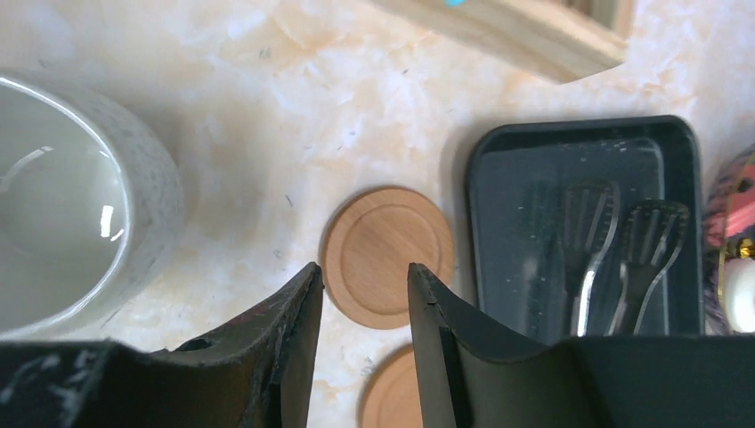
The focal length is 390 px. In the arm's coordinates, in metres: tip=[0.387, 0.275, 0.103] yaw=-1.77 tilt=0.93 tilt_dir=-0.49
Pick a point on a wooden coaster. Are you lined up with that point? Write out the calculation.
Wooden coaster: pixel (389, 234)
Spot straight below the gripper: (315, 251)
Offset right in the picture: about 0.046 m
Offset up in the picture: about 0.009 m
Picture right, in the arm's axes = (cos(yaw), sin(yaw)) = (cos(-1.77), sin(-1.77)) = (-0.198, -0.980)
Picture up, in the arm's axes = (-sin(yaw), cos(yaw)) = (0.980, -0.198)
Move = offset right * picture right + offset up * picture up = 0.046 * (-0.198, -0.980) + 0.009 * (0.980, -0.198) = (0.000, -0.047) m
Target = tip + move = (0.387, 0.275) + (0.000, -0.047) = (0.387, 0.228) m
Length of the move = sqrt(0.000^2 + (-0.047)^2) = 0.047 m
Lined up (within 0.02 m)? 0.047 >= 0.02, so no
